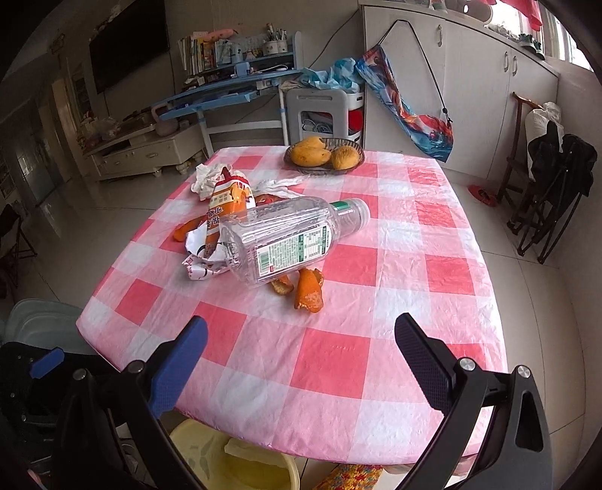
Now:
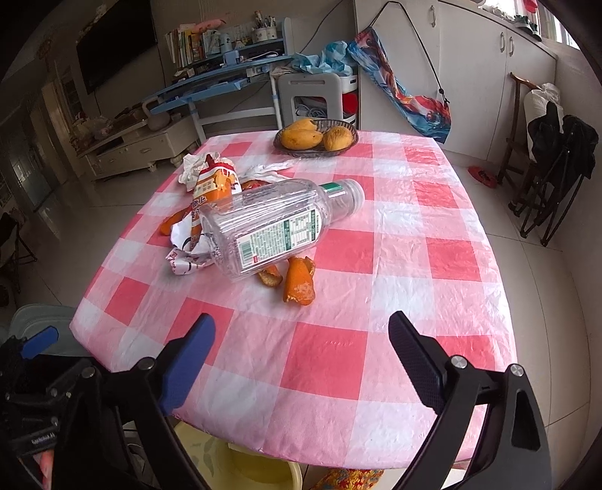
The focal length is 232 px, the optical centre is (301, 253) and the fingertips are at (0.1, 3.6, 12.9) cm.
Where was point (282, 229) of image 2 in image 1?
[297, 243]
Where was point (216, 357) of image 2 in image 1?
[229, 358]
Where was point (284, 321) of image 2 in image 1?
[294, 326]
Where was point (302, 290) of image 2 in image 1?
[312, 298]
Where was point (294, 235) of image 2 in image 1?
[306, 248]
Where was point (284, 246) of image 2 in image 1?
[297, 258]
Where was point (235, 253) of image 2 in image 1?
[254, 263]
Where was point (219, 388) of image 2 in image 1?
[231, 386]
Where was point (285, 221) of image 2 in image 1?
[300, 236]
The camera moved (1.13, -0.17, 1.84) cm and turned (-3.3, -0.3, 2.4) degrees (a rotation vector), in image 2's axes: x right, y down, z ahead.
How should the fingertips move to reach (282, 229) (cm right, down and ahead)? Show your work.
Match in image 1: (297, 243)
Lens distortion: small
With the camera's turn undone = (297, 243) rotated by (3.3, 0.3, -2.4) degrees = (298, 230)
Parallax in x = 298 - 282 = 16 px
Pixels from centre = 298 - 301 = -3 px
Depth = (focal length · move right - pixels from centre · move ahead) / parallax = (232 · 1.13 - (-3) · 1.84) / 16 = (262.16 - (-5.52)) / 16 = 267.68 / 16 = 16.7 cm
Right of the camera = (x - centre x) · depth / focal length = (282 - 301) · 16.7 / 232 = -1.4 cm
Down from the camera = (y - centre y) · depth / focal length = (229 - 253) · 16.7 / 232 = -1.7 cm
Offset = (right, down, depth) - fingertips = (-1.4, -1.7, 16.7) - (0.1, 3.6, 12.9) = (-1.5, -5.3, 3.8) cm
If I closed now, would that point be between the fingertips? no
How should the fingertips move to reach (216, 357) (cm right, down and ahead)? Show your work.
Match in image 1: (229, 358)
Lens distortion: too large to triangulate
Depth ≈ 16.4 cm
Right of the camera ≈ -6.8 cm
Down from the camera ≈ 8.3 cm
Offset = (right, down, depth) - fingertips = (-6.8, 8.3, 16.4) - (0.1, 3.6, 12.9) = (-6.9, 4.7, 3.5) cm
If I closed now, would that point be between the fingertips? no
